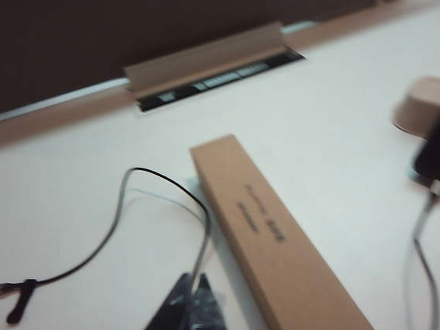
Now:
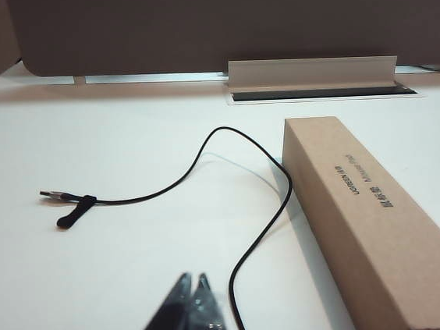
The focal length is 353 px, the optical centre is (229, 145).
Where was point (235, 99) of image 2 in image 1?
[143, 108]
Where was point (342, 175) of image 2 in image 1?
[244, 212]
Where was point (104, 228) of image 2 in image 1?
[52, 311]
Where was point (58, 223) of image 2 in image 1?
[7, 320]
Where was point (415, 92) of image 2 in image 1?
[301, 56]
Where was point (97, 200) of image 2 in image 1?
[37, 281]
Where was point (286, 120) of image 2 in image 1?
[191, 150]
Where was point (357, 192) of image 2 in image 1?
[257, 230]
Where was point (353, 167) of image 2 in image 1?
[252, 200]
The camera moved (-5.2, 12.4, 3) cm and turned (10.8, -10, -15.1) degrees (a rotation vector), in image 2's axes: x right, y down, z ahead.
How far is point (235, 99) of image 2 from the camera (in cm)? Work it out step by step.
Same point in image 1: (143, 108)
Lens distortion: small
With the camera's turn undone = (143, 108) rotated by (-10.8, 10, 15.1) degrees = (210, 162)
Parallax in y = 162 − 99 = 63 px
Pixels from centre = 162 − 145 = 17 px
Depth = (focal length × move down − pixels from centre × move ahead) ÷ parallax = (353 × 12.4 − 17 × 3) ÷ 63 = (4377.2 − 51) ÷ 63 = 4326.2 ÷ 63 = 68.7 cm
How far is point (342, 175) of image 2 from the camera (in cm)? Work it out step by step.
Same point in image 1: (244, 212)
Lens distortion: small
With the camera's turn undone = (244, 212) rotated by (-10.8, 10, 15.1) degrees = (280, 296)
Parallax in y = 296 − 175 = 121 px
Pixels from centre = 296 − 145 = 151 px
Depth = (focal length × move down − pixels from centre × move ahead) ÷ parallax = (353 × 12.4 − 151 × 3) ÷ 121 = (4377.2 − 453) ÷ 121 = 3924.2 ÷ 121 = 32.4 cm
